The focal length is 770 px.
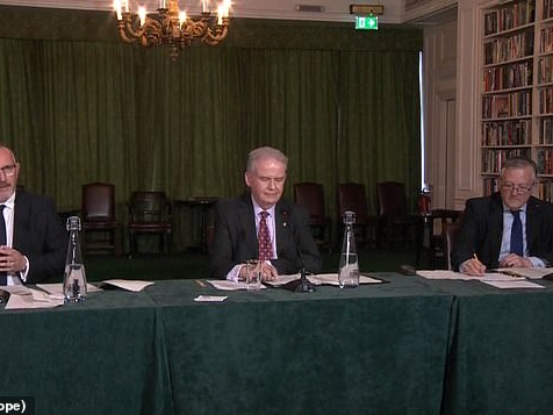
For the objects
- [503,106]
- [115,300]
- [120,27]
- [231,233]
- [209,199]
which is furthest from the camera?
[209,199]

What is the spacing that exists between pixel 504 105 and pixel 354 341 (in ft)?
21.1

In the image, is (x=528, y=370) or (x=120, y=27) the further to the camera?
(x=120, y=27)

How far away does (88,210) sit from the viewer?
1018cm

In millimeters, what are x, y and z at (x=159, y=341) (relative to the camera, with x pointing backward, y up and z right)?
(-2918, -507, -444)

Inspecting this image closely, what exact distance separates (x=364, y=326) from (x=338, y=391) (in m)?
0.28

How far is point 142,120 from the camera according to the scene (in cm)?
1096

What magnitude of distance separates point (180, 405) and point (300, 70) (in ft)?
29.7

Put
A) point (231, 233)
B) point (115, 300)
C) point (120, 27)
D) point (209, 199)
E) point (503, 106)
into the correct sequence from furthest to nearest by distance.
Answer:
point (209, 199) > point (503, 106) > point (120, 27) > point (231, 233) > point (115, 300)

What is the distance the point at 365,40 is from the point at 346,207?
2.60 meters

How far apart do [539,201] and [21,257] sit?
301 cm

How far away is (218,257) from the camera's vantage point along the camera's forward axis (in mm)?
4131

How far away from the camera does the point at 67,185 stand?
10703 millimetres

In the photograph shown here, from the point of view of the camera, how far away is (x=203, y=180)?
11.3m

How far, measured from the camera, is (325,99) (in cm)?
1163

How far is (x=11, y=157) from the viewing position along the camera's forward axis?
3904mm

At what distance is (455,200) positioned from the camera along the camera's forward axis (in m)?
9.81

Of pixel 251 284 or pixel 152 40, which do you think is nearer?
pixel 251 284

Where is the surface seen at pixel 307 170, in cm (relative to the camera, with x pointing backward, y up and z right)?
(-1163, 56, 46)

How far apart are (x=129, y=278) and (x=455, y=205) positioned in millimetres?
4203

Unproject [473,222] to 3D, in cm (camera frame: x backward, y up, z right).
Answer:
(-468, -9, 119)

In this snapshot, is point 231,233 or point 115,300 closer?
point 115,300

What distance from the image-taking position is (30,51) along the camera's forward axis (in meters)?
10.4
